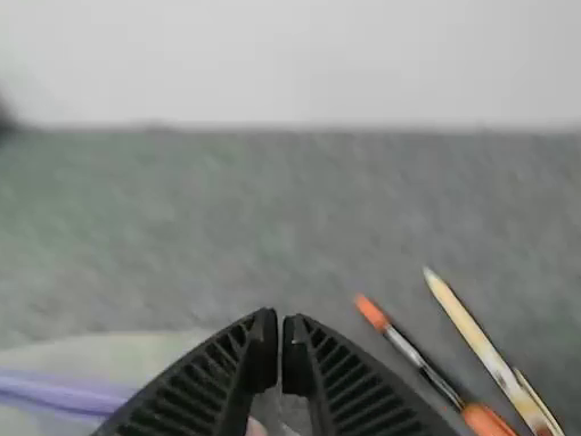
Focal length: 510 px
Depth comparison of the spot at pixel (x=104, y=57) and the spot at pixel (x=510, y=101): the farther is the spot at pixel (x=104, y=57).
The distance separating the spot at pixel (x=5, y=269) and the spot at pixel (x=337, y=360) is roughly 41 cm.
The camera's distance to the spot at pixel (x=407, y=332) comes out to 33 cm.
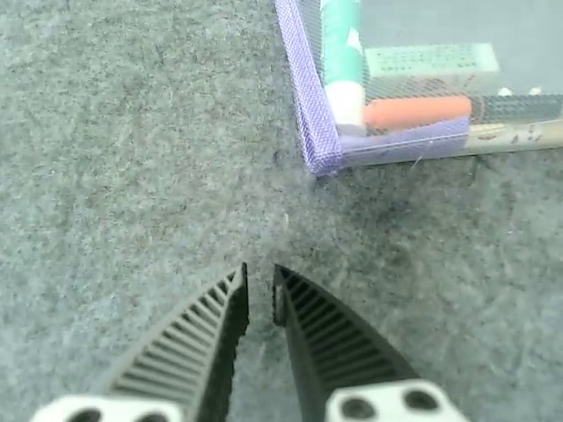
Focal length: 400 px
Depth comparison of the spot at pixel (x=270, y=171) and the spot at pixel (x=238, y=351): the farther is the spot at pixel (x=270, y=171).
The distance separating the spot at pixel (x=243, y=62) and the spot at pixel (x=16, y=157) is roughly 11 cm.
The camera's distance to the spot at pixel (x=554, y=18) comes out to 21 cm.
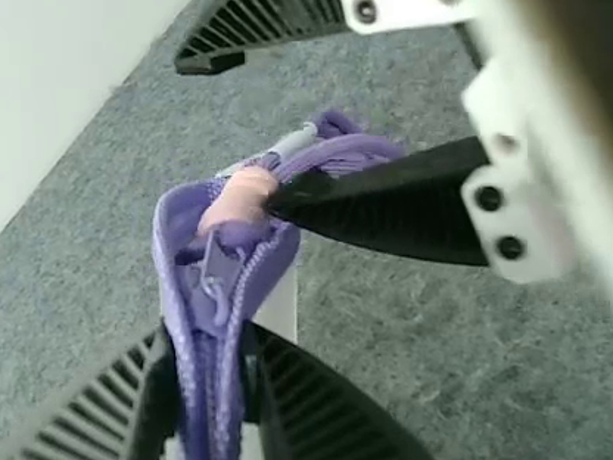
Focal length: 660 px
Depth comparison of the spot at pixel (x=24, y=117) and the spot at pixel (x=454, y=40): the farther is the spot at pixel (x=24, y=117).
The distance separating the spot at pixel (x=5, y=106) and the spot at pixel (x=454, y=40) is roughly 32 cm.
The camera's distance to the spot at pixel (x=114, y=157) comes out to 49 cm.
